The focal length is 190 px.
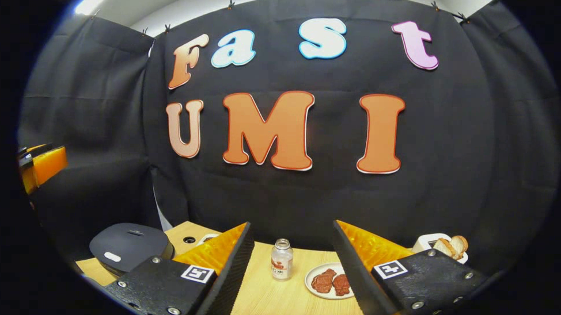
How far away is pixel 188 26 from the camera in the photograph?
0.705 metres

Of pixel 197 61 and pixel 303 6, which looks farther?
pixel 197 61

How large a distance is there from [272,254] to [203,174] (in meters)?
0.531

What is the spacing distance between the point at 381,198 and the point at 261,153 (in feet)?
1.610

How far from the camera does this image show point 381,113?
0.556 metres

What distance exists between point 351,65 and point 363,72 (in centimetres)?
5.3

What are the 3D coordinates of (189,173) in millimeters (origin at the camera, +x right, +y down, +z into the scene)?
(-450, 96, 834)

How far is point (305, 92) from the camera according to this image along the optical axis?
1.996 ft

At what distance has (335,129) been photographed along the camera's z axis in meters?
0.611

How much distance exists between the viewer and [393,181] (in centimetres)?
57.5

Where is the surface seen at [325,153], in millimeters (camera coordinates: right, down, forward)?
(156, -16, 634)

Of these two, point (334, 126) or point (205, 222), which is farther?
point (205, 222)

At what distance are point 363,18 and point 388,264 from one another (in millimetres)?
880

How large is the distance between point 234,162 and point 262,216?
28.3 cm

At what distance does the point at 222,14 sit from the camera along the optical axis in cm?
64.3

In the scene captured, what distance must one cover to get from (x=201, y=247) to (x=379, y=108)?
656mm

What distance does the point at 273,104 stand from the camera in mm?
648

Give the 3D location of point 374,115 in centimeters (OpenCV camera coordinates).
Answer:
(32.4, -15.9, 56.6)

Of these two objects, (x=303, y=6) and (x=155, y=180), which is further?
(x=155, y=180)

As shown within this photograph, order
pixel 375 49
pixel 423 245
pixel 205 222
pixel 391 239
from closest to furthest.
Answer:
pixel 423 245, pixel 375 49, pixel 391 239, pixel 205 222

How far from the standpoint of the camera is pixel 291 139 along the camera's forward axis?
0.652m

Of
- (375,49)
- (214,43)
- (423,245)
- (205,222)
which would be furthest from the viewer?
(205,222)

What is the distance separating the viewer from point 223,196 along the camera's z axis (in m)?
0.789
